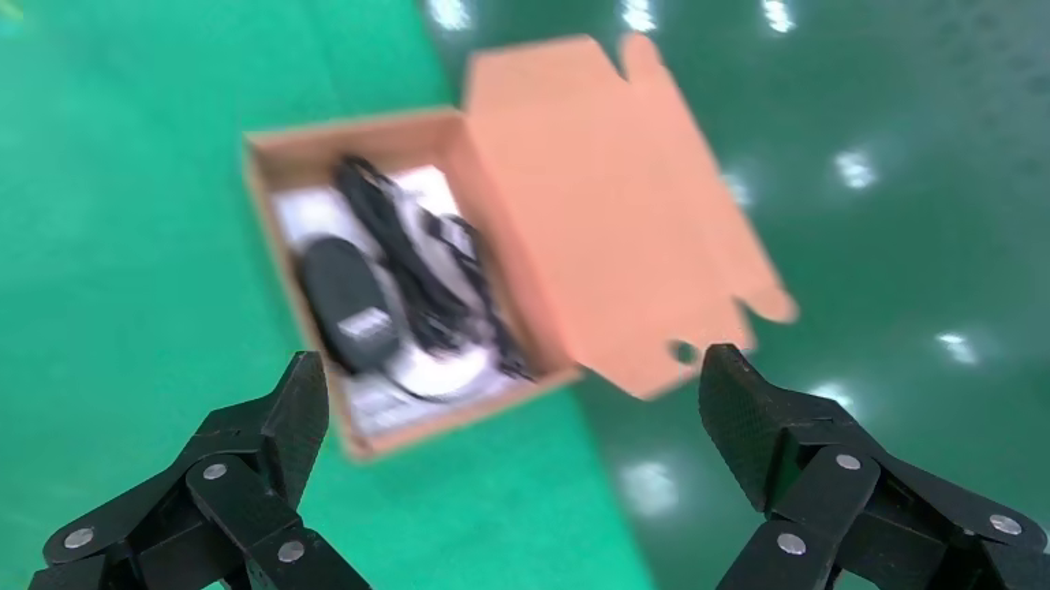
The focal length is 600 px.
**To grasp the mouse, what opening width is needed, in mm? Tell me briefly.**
I'd put it at 56 mm.

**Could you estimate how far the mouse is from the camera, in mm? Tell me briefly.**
That's 440 mm.

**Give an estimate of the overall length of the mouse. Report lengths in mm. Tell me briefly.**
Around 107 mm long.

